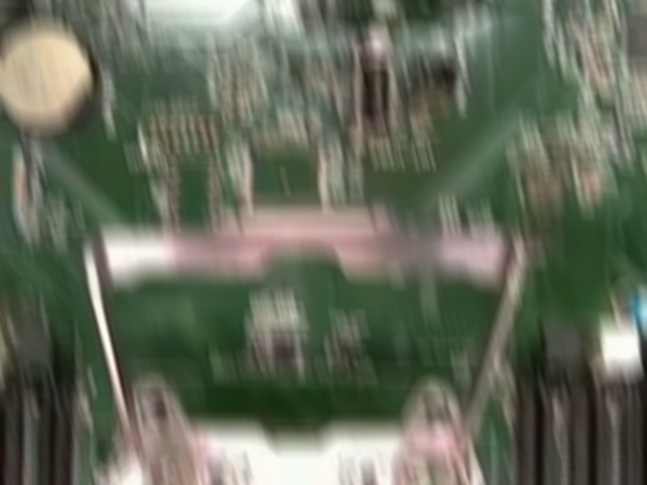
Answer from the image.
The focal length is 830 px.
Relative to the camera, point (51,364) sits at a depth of 14.6 cm.
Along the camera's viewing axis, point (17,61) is 15.9 cm out.
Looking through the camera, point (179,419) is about 16.1 cm away.
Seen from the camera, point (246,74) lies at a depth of 16.8 cm.
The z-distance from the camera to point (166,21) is 16.7 cm.
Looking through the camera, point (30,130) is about 16.3 cm away.
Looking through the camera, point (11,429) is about 15.8 cm away.
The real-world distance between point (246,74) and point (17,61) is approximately 4.5 cm.
